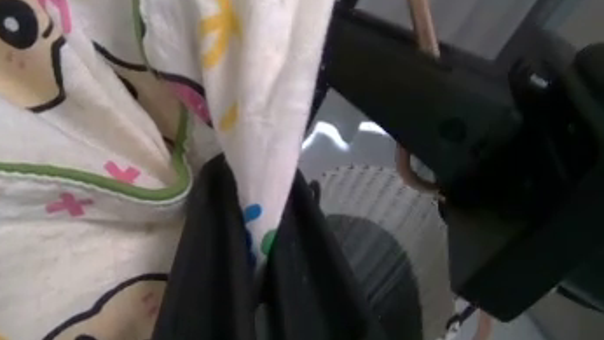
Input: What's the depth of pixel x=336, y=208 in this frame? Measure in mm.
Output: The camera is 1257mm from pixel x=336, y=208.
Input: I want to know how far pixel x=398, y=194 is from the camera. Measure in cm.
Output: 126.2cm.
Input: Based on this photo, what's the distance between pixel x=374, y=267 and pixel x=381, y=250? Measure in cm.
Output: Looks like 4.2cm.
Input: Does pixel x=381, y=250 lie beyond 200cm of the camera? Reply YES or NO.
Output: NO
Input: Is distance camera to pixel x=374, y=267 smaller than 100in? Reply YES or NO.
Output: YES
